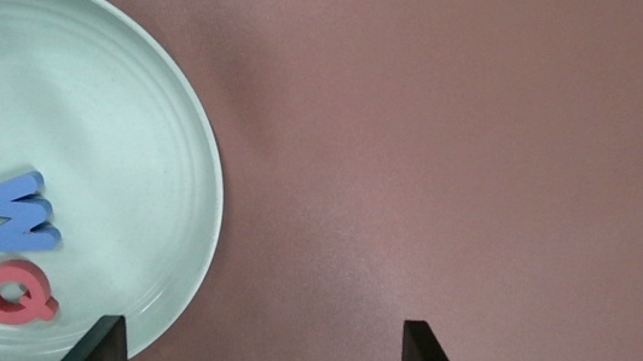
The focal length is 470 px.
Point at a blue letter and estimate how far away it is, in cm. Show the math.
Pixel: (10, 199)
Edge pixels: (4, 182), (25, 250)
Apparent size = sqrt((25 - 4)^2 + (250 - 182)^2) = 71 px
Real size: about 3.4 cm
Distance from the camera = focal length * real size / apparent size = 470 * 3.4 / 71 = 22.5 cm
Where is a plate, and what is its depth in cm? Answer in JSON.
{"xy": [32, 76], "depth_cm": 21.8}
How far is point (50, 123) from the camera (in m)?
0.223
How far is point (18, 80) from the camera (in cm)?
21.7
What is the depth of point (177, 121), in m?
0.227
